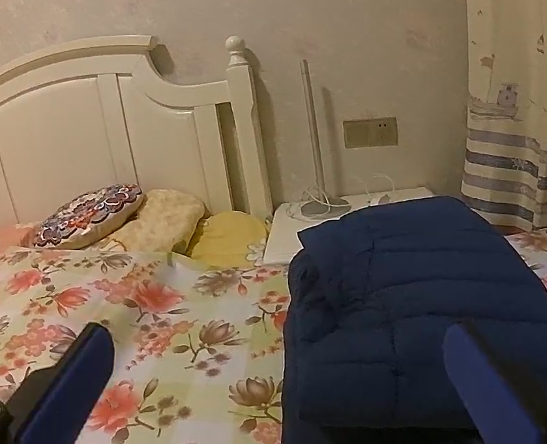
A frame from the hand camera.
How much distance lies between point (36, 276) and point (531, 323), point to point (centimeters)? about 64.7 centimeters
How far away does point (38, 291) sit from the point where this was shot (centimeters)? about 51.8 centimeters
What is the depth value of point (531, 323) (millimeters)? about 263 millimeters
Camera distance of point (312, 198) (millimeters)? about 1282 millimeters
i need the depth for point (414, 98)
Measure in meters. about 1.162 meters
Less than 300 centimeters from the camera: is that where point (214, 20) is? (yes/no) yes
